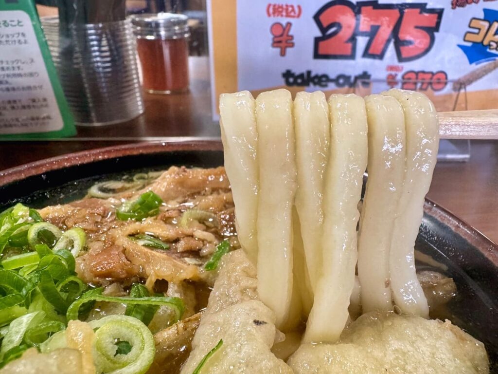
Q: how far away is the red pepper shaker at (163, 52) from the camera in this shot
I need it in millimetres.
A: About 526 mm.
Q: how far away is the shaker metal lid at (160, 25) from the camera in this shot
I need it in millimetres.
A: About 508 mm.
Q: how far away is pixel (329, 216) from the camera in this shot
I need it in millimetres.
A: About 242 mm.
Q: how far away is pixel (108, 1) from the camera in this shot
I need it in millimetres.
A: About 452 mm.
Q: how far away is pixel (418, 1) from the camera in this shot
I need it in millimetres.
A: About 439 mm.
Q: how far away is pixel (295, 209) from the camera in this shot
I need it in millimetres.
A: About 251 mm.
